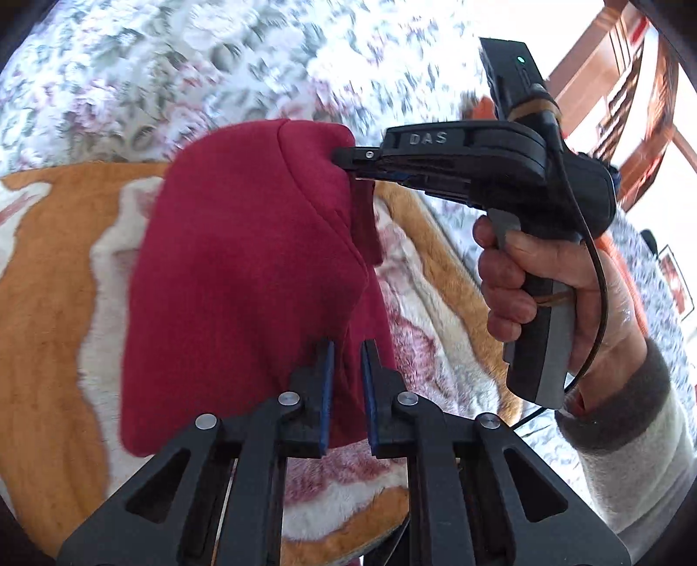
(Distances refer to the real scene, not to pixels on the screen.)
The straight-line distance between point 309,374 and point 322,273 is two inches.
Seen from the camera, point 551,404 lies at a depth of four inches.
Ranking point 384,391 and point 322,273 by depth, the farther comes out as point 322,273.
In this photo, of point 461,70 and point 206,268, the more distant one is point 461,70.
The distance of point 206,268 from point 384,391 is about four inches.
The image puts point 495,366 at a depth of eleven inches.
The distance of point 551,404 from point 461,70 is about twenty-four inches.
